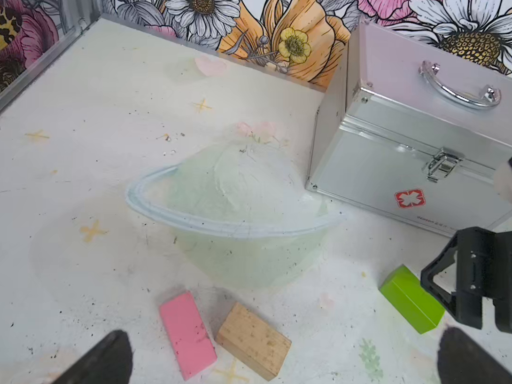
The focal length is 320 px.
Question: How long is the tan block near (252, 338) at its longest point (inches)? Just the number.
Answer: 2.4

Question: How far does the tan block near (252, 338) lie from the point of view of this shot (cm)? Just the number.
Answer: 27.3

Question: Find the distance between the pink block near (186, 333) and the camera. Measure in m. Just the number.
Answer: 0.274

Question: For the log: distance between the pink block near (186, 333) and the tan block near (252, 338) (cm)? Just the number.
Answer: 5.7

